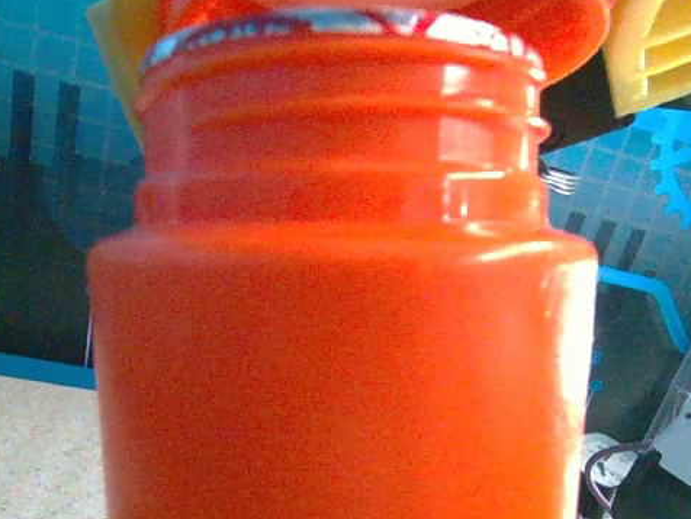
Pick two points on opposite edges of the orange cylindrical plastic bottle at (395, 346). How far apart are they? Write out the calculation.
Real span ~ 5.0 cm
Opposite edges: (97, 346), (588, 346)
Span in pixels = 588 - 97 = 491 px
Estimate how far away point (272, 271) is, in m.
0.048
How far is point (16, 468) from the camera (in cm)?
46.7
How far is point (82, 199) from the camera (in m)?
0.597
